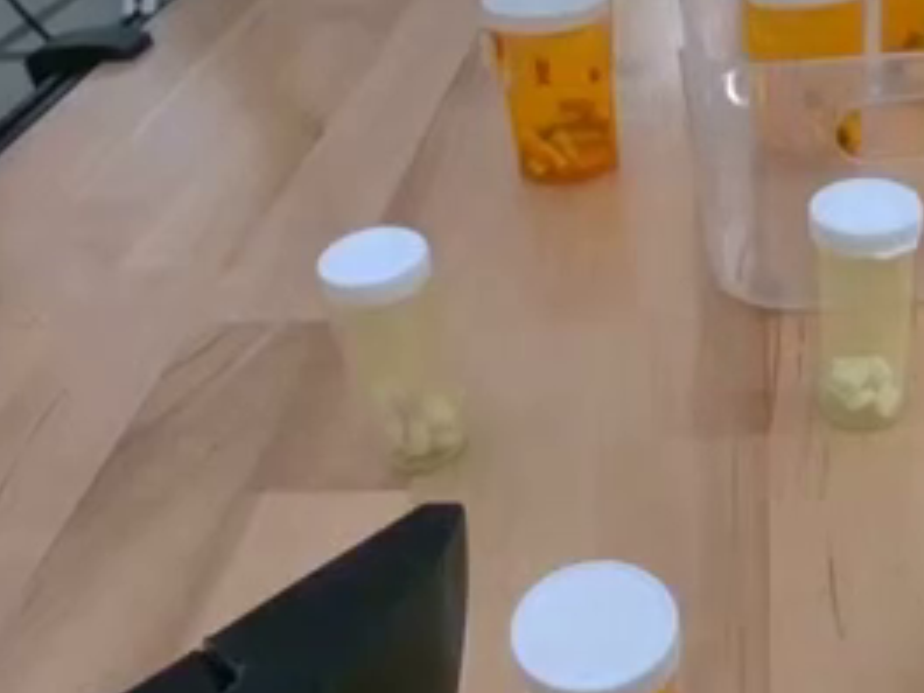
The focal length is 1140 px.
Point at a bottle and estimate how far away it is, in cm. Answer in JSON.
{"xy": [376, 264], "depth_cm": 26.4}
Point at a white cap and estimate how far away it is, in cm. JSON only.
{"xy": [593, 621], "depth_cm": 16.6}
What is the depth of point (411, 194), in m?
0.40
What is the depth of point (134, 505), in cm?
28.0
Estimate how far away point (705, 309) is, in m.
0.33
